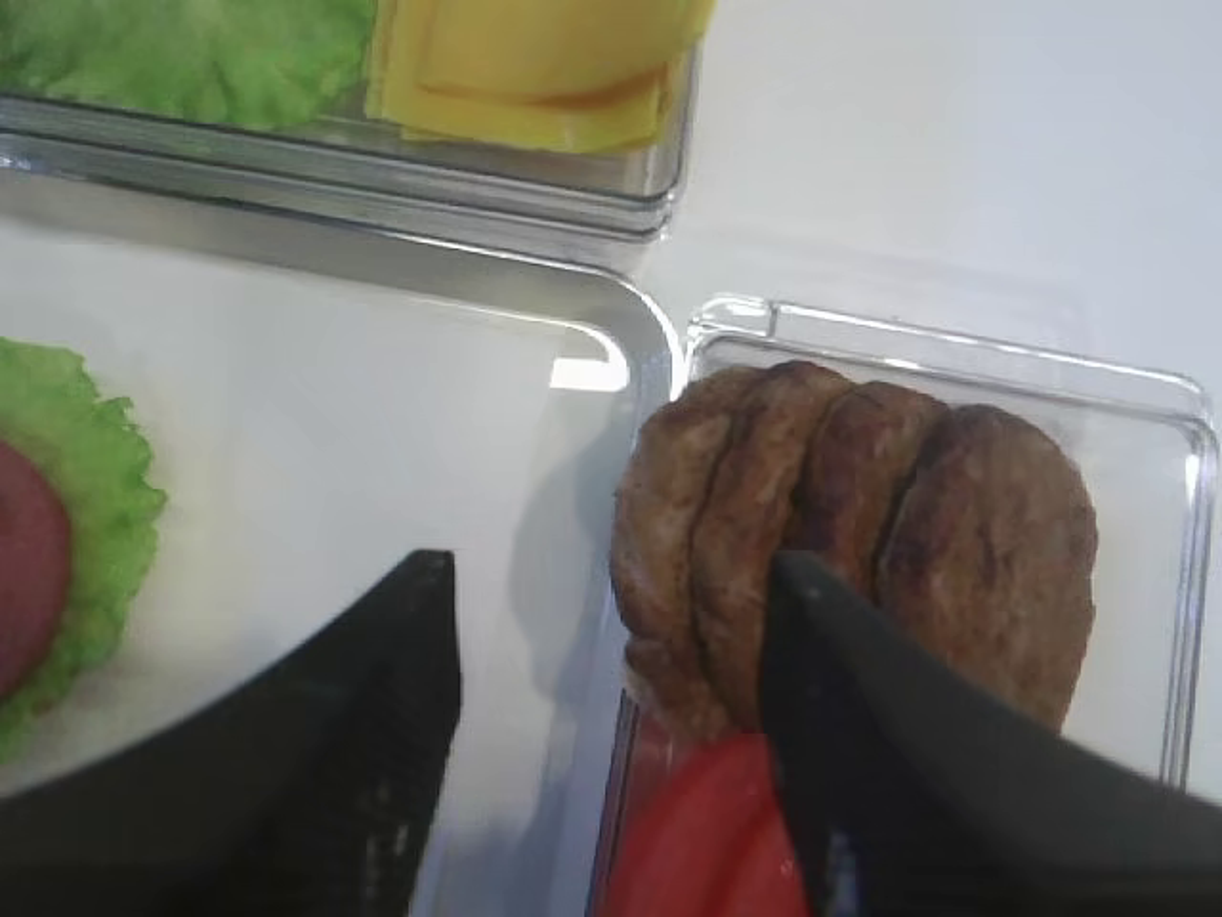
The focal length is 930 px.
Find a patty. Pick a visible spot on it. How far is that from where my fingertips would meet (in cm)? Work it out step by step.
Where the fingertips would meet: at (612, 620), depth ~ 12.2 cm
Patty: at (739, 530), depth ~ 20.8 cm
Forward = object depth - fingertip depth = 20.8 - 12.2 = 8.6 cm
Right of the fingertips ~ 2.8 cm
Down from the fingertips ~ -0.3 cm
Distance = sqrt(forward**2 + right**2 + down**2) = sqrt(8.6**2 + 2.8**2 + (-0.3)**2) = 9.0 cm
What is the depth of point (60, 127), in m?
0.241
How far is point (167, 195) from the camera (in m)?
0.256
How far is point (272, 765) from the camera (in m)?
0.068
